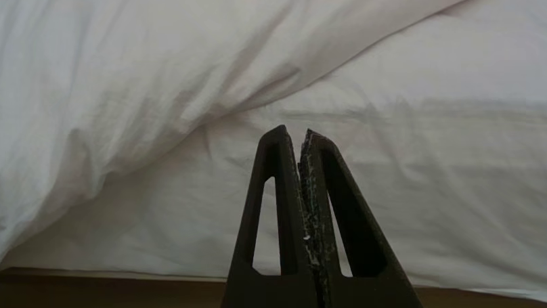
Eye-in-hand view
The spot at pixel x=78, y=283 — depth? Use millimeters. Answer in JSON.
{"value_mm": 526}

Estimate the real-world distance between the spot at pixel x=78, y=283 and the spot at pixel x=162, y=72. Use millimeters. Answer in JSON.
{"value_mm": 315}

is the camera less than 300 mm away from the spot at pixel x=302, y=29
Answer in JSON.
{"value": false}

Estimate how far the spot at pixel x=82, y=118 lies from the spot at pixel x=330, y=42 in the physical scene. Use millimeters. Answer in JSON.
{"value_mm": 223}

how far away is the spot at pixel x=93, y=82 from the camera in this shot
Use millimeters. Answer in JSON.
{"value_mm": 359}

